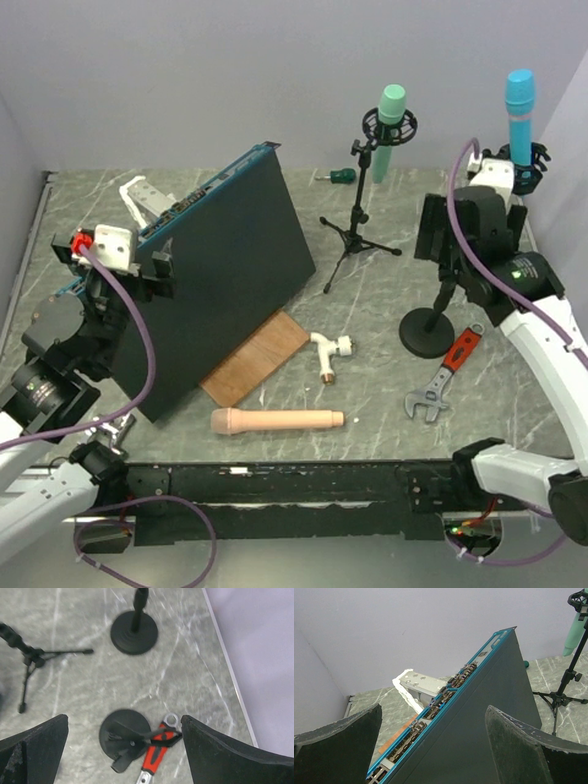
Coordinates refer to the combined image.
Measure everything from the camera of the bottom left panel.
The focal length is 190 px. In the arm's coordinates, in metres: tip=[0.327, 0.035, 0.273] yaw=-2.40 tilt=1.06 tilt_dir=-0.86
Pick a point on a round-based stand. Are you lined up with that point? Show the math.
Round-based stand: at (136, 634)
Where the gripper would land if lowered straight down: (123, 725)
Error right in the picture ≈ 0.029 m
Error up in the picture ≈ 0.202 m
Picture right, in the arm's axes = (cos(yaw), sin(yaw)) = (cos(-2.40), sin(-2.40)) = (-0.737, -0.675)
Picture up, in the arm's axes = (-sin(yaw), cos(yaw)) = (0.675, -0.737)
Move = error right × picture right + error up × picture up = 0.029 × (-0.737, -0.675) + 0.202 × (0.675, -0.737) = (0.115, -0.168) m
Goal = tip + move = (0.327, 0.035) + (0.115, -0.168) = (0.442, -0.133) m
Distance to move = √(0.115² + (-0.168)²) = 0.204 m
Lined up (within 0.02 m)? 0.204 ≥ 0.02, so no
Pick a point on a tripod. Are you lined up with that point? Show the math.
Tripod: at (29, 656)
Where the gripper would land if lowered straight down: (123, 725)
Error right in the picture ≈ -0.174 m
Error up in the picture ≈ 0.124 m
Picture right, in the arm's axes = (cos(yaw), sin(yaw)) = (cos(-2.40), sin(-2.40)) = (-0.737, -0.675)
Picture up, in the arm's axes = (-sin(yaw), cos(yaw)) = (0.675, -0.737)
Move = error right × picture right + error up × picture up = -0.174 × (-0.737, -0.675) + 0.124 × (0.675, -0.737) = (0.212, 0.026) m
Goal = tip + move = (0.327, 0.035) + (0.212, 0.026) = (0.539, 0.061) m
Distance to move = √(0.212² + 0.026²) = 0.214 m
Lined up (within 0.02 m)? 0.214 ≥ 0.02, so no
